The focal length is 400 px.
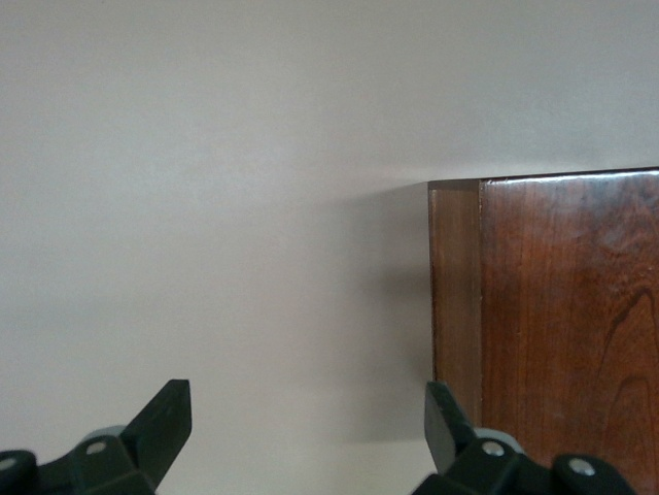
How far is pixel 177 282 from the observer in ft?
1.976

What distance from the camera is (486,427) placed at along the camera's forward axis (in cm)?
40.5

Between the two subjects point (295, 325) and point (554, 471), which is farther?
point (295, 325)

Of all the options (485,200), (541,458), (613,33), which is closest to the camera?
(485,200)

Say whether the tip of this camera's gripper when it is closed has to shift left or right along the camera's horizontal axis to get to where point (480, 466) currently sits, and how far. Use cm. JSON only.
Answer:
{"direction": "right", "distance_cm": 4.8}

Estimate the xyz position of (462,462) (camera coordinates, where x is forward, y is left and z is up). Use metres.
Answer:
(0.107, -0.035, -0.057)

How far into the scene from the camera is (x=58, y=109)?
56.4 centimetres

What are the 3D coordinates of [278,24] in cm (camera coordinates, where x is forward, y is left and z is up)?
(54.4, 7.4, 31.2)

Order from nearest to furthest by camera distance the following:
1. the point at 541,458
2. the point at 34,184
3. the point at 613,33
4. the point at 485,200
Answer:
the point at 485,200 < the point at 541,458 < the point at 613,33 < the point at 34,184

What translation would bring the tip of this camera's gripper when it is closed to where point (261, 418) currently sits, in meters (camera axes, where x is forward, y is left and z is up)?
(0.472, 0.104, -0.203)

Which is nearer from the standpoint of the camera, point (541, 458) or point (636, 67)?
point (541, 458)

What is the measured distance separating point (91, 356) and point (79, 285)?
0.376 feet

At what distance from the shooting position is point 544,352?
0.392 meters

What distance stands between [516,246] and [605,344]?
0.137m

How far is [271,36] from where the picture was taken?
54.7 centimetres

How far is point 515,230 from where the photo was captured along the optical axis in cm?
37.3

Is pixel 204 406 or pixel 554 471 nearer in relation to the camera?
pixel 554 471

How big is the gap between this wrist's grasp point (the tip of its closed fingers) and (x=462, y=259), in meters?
0.316

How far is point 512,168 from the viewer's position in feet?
1.877

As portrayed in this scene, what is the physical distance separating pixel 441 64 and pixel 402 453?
59.5 cm

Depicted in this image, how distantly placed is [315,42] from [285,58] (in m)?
0.046

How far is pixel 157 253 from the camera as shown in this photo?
59.6 centimetres

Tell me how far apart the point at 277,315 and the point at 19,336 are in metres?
0.407

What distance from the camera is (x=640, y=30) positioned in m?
0.543

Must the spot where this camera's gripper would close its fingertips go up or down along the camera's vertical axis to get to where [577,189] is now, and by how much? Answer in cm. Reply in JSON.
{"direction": "up", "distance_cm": 12.0}

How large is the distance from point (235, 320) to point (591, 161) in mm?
574

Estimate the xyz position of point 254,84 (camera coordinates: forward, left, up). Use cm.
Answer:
(55.7, 10.9, 23.5)
